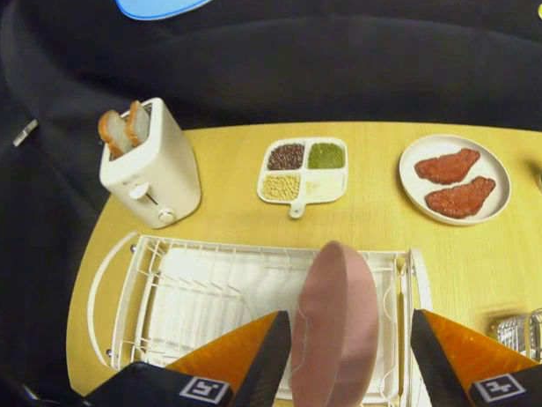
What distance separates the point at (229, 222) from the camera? 48.9 cm
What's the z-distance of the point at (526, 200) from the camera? 35.7 cm
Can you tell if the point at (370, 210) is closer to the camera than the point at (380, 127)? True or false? True
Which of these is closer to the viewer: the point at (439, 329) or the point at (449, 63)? The point at (439, 329)
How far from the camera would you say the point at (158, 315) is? 40.4 cm
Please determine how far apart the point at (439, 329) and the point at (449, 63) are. 60.1 cm
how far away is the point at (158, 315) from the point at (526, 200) 66.2 cm
